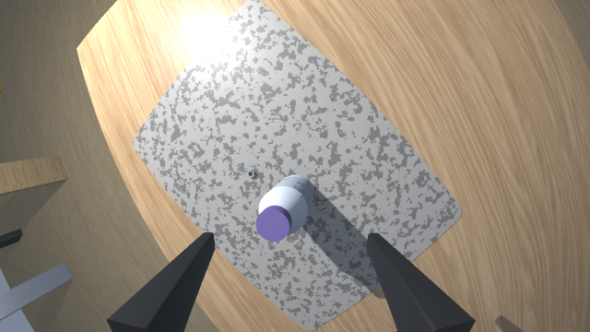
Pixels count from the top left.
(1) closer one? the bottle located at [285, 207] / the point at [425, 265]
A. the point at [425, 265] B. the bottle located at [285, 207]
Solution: B
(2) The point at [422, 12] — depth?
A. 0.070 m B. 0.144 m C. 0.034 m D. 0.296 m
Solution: D
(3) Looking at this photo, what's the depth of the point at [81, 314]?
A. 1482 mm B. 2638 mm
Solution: A
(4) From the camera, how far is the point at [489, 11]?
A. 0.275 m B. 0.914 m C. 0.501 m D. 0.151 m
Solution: A
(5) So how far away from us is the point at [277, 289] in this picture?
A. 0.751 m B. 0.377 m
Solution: B
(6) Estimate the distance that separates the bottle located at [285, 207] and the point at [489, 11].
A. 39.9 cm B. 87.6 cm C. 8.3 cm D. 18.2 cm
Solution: A
